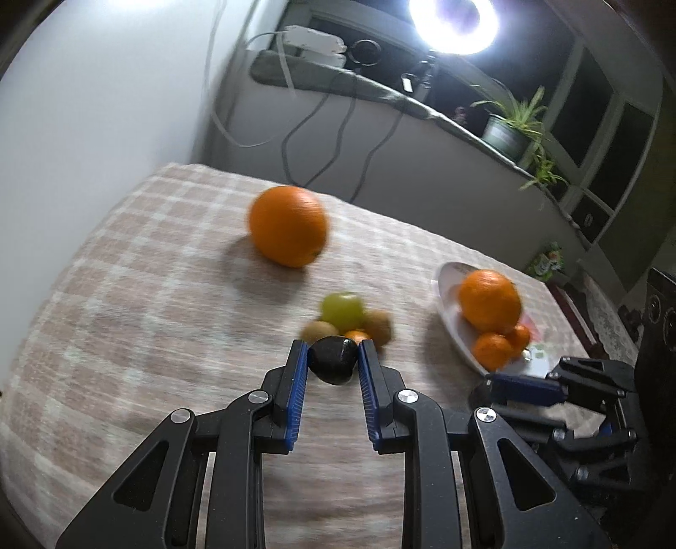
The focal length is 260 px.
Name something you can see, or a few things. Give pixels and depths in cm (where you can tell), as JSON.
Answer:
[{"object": "plate", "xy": [448, 304]}, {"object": "dark fruit", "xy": [333, 359], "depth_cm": 11.2}, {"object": "potted plant", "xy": [511, 123], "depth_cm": 52.3}]

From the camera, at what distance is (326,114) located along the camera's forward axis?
0.470 meters

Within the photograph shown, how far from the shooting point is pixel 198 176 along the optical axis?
0.277m

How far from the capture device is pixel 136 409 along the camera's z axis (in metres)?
0.097

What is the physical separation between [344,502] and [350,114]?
60.6 cm

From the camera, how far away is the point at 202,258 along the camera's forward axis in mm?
193

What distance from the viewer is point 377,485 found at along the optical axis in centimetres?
11.4

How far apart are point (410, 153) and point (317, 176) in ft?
0.764

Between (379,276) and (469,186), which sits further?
(469,186)

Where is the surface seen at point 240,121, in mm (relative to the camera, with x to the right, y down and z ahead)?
(-207, -357, 477)

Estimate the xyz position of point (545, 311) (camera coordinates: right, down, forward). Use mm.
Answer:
(423, 60, 386)

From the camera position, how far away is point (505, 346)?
7.28 inches

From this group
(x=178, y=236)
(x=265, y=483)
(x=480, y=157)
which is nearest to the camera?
(x=265, y=483)

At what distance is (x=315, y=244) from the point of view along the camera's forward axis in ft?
0.673

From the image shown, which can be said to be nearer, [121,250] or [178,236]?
[121,250]

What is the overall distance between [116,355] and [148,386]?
0.031 m

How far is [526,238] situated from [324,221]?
0.914 meters

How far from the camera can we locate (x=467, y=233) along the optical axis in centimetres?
73.5
